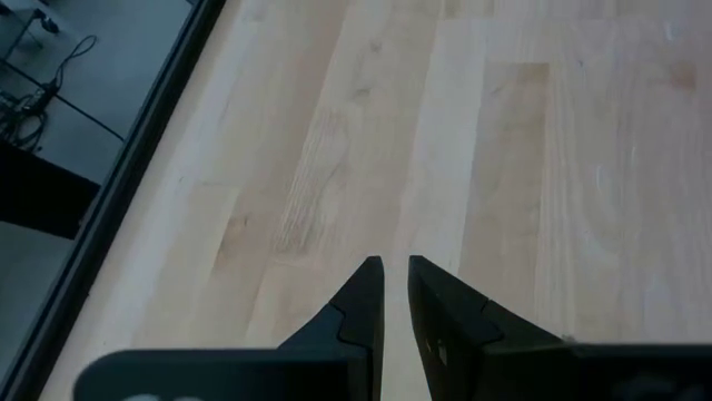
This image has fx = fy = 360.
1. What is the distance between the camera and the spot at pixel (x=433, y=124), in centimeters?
Approx. 27.9 centimeters
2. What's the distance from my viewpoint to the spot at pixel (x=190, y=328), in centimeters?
Approx. 26.1 centimeters
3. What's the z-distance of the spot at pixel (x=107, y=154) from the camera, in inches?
Approx. 64.9 inches
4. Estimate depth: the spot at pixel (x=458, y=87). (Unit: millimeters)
Approx. 287 millimeters
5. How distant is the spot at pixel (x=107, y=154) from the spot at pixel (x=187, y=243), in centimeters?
Approx. 171.9 centimeters
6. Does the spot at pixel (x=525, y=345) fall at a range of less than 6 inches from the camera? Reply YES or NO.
YES
